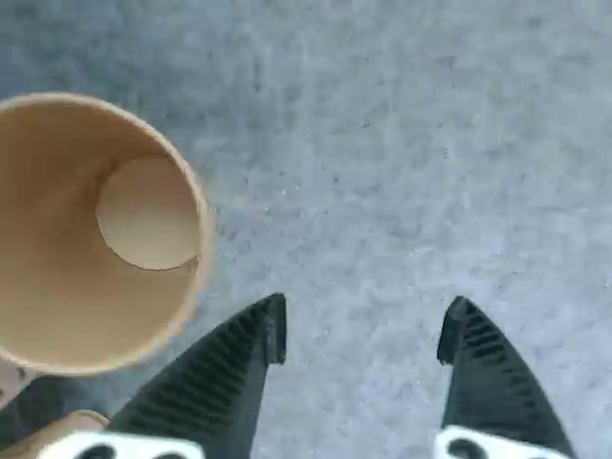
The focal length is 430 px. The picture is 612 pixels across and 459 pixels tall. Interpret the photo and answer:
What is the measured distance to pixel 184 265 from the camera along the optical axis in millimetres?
201

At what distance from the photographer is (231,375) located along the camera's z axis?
0.096m

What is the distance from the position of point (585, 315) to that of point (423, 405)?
9.9 cm

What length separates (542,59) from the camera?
22.0 centimetres

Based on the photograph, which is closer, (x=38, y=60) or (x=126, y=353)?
(x=126, y=353)

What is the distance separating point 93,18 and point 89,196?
8.8 cm

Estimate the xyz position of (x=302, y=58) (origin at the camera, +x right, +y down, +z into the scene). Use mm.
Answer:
(-1, -79, 211)

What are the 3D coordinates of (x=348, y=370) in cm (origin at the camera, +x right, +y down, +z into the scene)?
(2.4, 7.9, 23.0)

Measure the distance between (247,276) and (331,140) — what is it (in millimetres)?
80

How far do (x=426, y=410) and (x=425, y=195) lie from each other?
115mm

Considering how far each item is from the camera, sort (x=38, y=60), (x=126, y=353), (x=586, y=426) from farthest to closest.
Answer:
(x=586, y=426) > (x=38, y=60) > (x=126, y=353)

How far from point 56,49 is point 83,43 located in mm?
13

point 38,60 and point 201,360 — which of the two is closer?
point 201,360

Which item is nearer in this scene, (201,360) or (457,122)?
(201,360)

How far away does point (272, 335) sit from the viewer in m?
0.117

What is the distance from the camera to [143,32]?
0.678ft

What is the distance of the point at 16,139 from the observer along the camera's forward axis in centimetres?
12.1

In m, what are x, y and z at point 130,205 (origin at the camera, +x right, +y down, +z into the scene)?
(-0.079, -0.008, 0.200)

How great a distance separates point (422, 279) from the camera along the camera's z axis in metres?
0.229

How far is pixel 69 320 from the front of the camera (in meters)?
0.138

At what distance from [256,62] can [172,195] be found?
0.247ft

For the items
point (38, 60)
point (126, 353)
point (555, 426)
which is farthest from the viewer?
point (38, 60)

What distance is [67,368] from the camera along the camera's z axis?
0.117 metres
